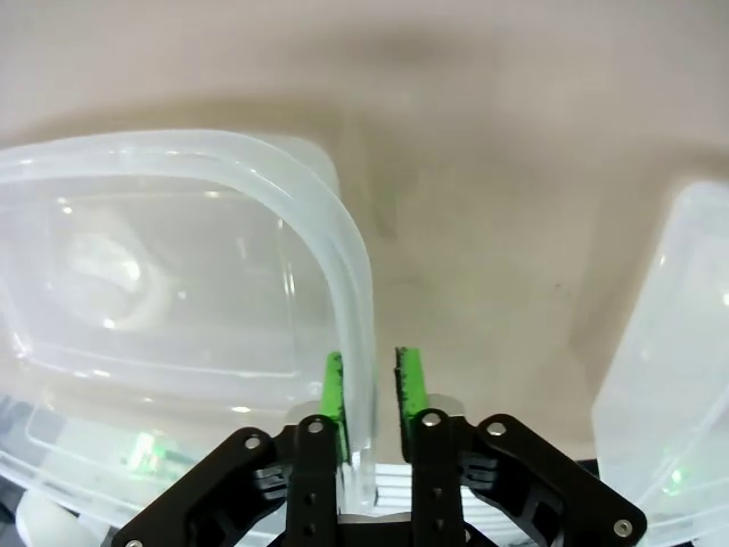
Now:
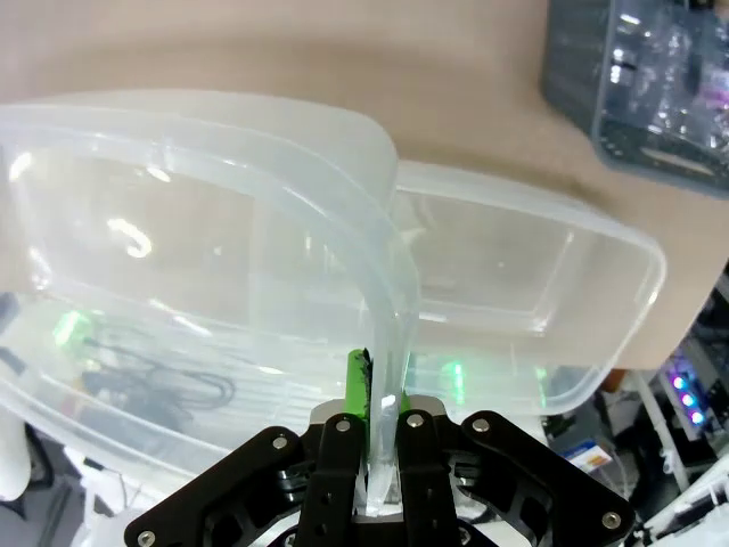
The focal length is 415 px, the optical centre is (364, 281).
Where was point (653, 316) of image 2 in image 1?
out of view
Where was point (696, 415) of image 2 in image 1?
out of view
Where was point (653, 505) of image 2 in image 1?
out of view
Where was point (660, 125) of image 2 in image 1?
out of view
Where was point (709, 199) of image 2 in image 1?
out of view
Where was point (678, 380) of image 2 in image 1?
out of view
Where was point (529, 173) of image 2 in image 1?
out of view
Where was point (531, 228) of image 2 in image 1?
out of view
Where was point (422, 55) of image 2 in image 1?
out of view
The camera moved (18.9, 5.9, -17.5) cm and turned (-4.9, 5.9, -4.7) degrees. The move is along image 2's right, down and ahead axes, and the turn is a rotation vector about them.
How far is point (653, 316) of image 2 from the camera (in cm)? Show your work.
In image 1: out of view, so can't triangulate
Depth ≈ 42.7 cm
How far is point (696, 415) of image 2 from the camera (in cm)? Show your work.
In image 1: out of view, so can't triangulate
Depth ≈ 143.3 cm
